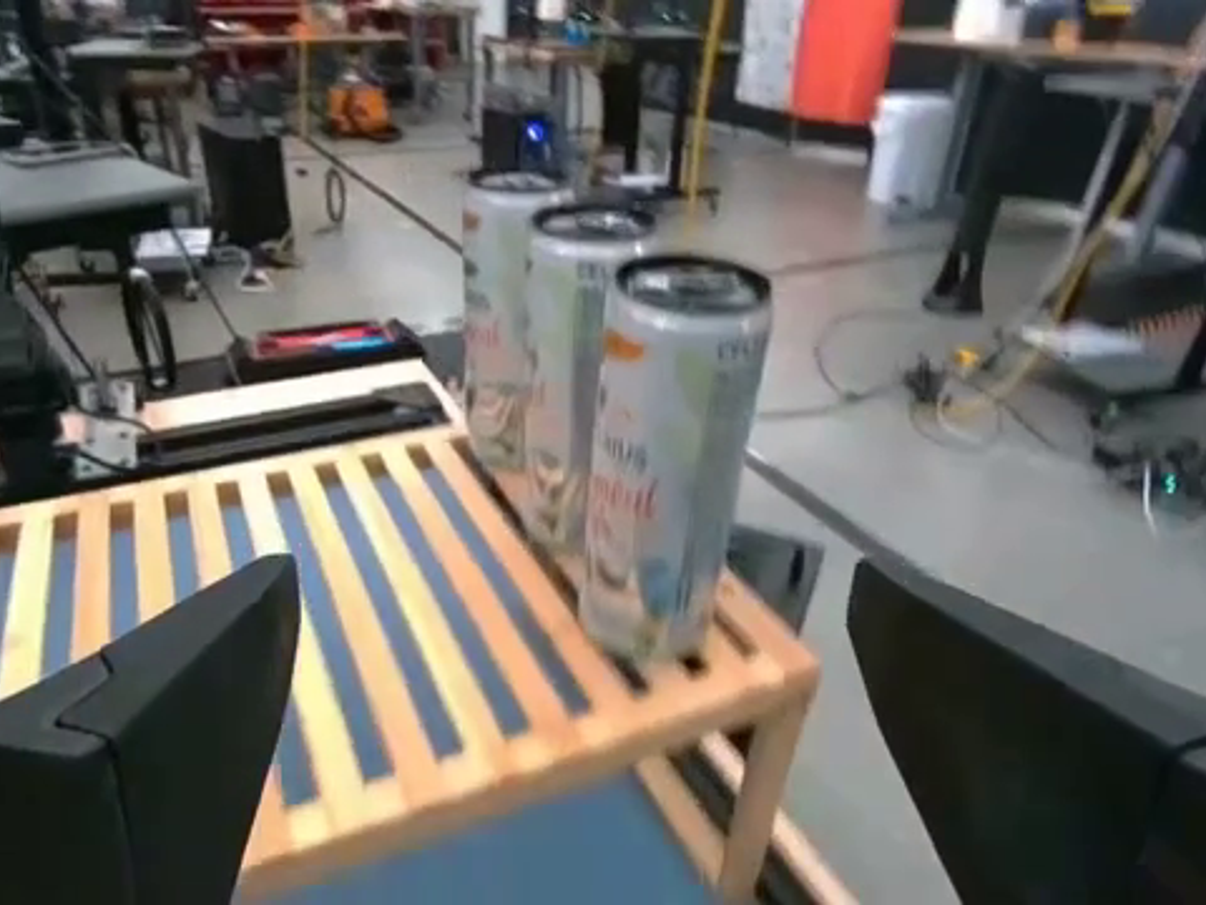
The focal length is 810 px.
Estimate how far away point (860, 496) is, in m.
2.292
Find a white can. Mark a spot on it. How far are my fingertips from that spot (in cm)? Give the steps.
Where the fingertips would meet: at (590, 594), depth ≈ 10.9 cm
White can: at (689, 302), depth ≈ 26.7 cm
Ahead = object depth − fingertip depth = 26.7 − 10.9 = 15.8 cm
Right of the fingertips ≈ 4.8 cm
Down from the fingertips ≈ -6.9 cm
Straight-line distance = √(ahead² + right² + down²) = √(15.8² + 4.8² + (-6.9)²) = 17.9 cm
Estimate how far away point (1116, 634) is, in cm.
179.8
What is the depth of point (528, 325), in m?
0.350
